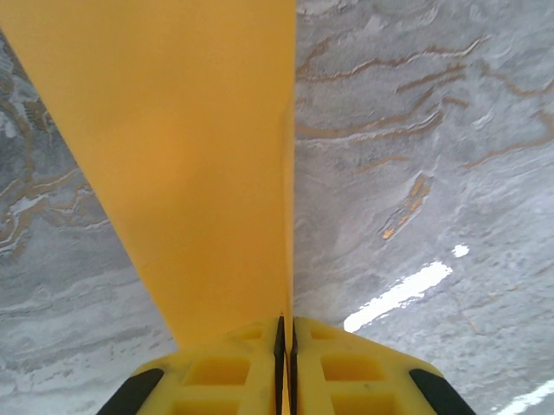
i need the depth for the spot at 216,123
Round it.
10 cm
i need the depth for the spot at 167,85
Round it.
10 cm
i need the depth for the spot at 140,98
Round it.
10 cm
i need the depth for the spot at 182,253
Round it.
10 cm
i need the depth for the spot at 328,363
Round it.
7 cm
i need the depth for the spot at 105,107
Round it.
10 cm
